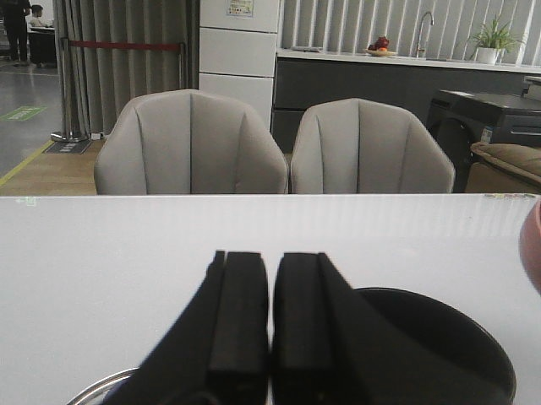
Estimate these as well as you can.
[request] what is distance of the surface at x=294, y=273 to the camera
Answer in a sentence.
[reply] The camera is separated from the surface at x=294, y=273 by 11 centimetres.
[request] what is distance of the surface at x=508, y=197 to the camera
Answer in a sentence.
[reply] The camera is separated from the surface at x=508, y=197 by 102 centimetres.
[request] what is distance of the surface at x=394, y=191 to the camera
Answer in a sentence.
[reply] The camera is separated from the surface at x=394, y=191 by 126 centimetres.
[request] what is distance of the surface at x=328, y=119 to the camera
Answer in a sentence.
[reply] The camera is separated from the surface at x=328, y=119 by 123 centimetres.
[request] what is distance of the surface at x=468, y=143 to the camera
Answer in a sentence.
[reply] The camera is separated from the surface at x=468, y=143 by 202 centimetres.
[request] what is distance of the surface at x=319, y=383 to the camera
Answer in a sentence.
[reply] The camera is separated from the surface at x=319, y=383 by 8 centimetres.
